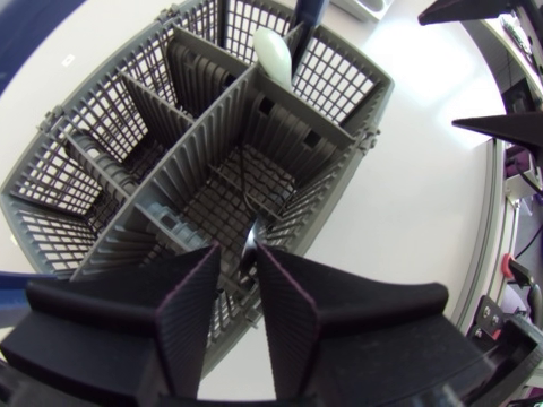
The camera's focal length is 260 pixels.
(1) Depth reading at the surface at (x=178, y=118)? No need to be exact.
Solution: 15 cm.
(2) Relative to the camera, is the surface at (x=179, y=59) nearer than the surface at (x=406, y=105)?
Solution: Yes.
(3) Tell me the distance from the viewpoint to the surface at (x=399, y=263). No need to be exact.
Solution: 25 cm.
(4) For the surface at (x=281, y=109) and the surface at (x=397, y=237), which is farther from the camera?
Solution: The surface at (x=397, y=237).
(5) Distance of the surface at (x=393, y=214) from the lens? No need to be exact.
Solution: 26 cm.
